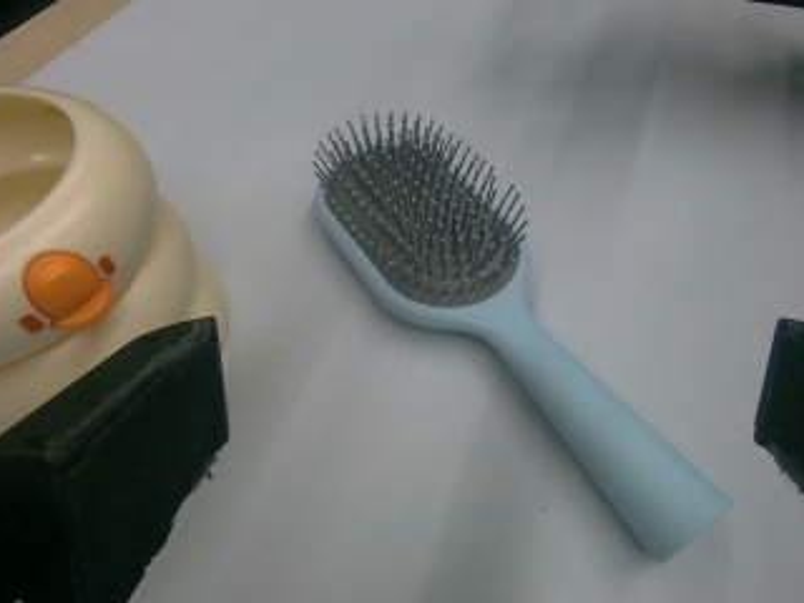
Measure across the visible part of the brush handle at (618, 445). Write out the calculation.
True span ≈ 9.8 cm
Opposite edges: (505, 313), (695, 534)
Span in pixels = sqrt((695 - 505)^2 + (534 - 313)^2) = 291 px
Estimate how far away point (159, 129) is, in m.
0.32
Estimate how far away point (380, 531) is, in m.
0.19
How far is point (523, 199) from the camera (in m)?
0.28
